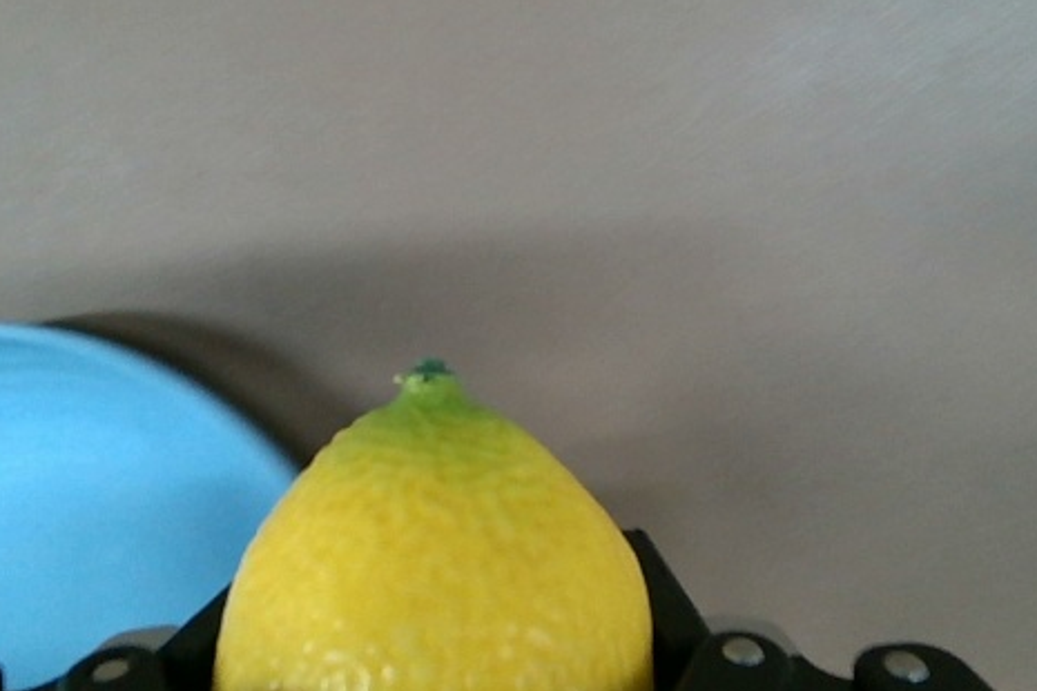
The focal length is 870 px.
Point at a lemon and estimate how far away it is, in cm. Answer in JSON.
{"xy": [438, 609], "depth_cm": 9.8}
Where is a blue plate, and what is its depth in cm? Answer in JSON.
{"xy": [27, 495], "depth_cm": 23.2}
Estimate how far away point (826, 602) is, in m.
0.213
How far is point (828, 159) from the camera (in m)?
0.203
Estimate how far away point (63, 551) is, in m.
0.232
